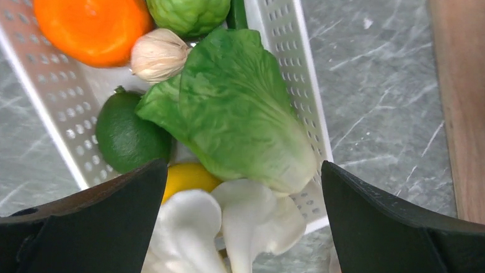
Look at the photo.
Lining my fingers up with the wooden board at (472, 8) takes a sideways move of 27 centimeters to the right.
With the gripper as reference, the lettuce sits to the left.
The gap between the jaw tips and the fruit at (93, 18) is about 17 centimeters.
